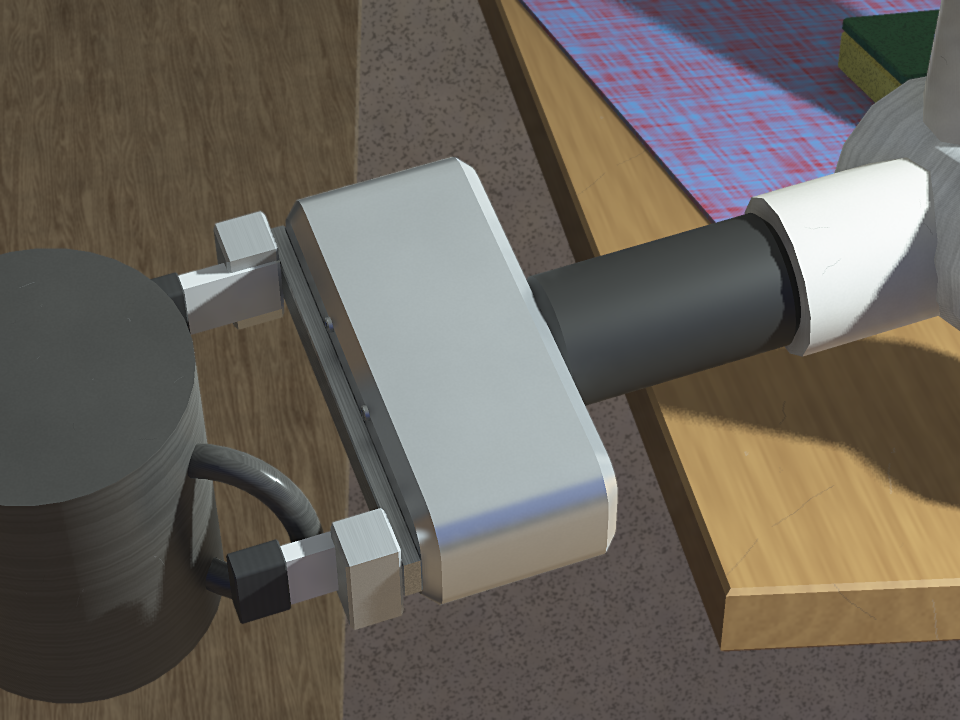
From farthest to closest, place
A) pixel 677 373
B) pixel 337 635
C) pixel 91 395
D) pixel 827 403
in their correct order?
pixel 337 635, pixel 827 403, pixel 677 373, pixel 91 395

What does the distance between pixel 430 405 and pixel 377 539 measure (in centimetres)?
4.5

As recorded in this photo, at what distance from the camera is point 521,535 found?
819 millimetres

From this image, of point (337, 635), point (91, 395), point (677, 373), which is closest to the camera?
point (91, 395)

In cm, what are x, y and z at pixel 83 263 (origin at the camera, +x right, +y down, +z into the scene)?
(-11.3, -2.7, 82.4)

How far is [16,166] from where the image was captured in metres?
3.447

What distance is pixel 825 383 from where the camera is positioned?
1155 mm

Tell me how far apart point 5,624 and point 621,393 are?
0.194m

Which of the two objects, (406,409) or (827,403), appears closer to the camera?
(406,409)

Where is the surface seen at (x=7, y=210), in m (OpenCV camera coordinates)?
(-0.545, -0.173, 3.345)

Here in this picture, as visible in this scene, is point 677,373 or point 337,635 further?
point 337,635

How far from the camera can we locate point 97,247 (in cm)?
327.5

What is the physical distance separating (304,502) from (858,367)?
405 mm

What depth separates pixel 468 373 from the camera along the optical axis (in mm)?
838

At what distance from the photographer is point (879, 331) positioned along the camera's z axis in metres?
0.888

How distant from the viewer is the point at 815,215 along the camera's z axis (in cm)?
86.9

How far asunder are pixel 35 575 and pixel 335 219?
147mm

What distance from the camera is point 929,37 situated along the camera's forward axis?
139.4 cm

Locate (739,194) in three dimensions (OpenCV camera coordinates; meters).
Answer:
(0.116, -0.074, 1.295)

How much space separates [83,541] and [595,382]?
0.163m

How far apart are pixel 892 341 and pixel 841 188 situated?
320 mm

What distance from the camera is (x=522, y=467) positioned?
81.9cm
